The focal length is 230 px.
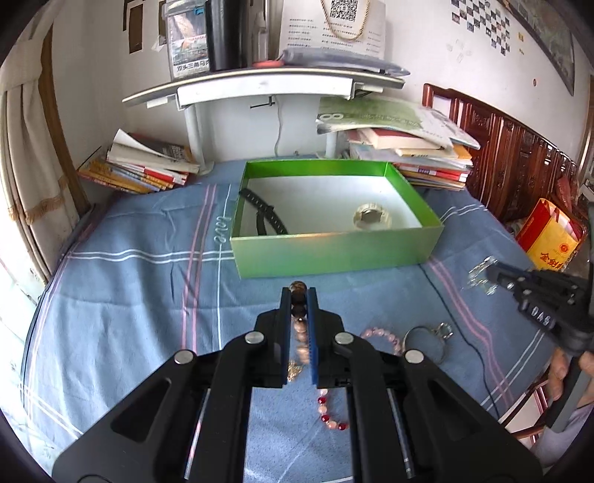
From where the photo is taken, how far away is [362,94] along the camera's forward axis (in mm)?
456

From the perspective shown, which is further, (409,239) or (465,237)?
(465,237)

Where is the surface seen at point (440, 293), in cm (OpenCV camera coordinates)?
(20.1, 8.1, 26.6)

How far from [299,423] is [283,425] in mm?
16

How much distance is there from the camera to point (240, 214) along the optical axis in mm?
304

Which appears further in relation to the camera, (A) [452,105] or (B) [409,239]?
(A) [452,105]

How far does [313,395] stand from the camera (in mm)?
183

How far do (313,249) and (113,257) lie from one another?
34.4cm

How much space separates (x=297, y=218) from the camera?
1.231 feet

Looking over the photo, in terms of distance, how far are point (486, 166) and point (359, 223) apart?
2.820ft

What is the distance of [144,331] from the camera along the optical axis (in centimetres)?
21.9

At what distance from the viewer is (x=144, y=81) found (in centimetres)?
38.3

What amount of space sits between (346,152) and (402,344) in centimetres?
51.1

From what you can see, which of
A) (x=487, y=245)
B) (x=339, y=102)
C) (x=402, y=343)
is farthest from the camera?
(x=339, y=102)

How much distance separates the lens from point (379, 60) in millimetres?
293

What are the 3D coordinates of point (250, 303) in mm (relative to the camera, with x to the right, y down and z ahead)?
(-55, 81, 264)

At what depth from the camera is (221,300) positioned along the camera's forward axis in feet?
0.868

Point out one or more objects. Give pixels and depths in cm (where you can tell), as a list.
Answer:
- black strap (266, 214): 27.6 cm
- black cable (469, 344)
- brown bead bracelet (299, 316)
- ring (427, 340)
- green box (334, 255): 27.1 cm
- pale bracelet (372, 217)
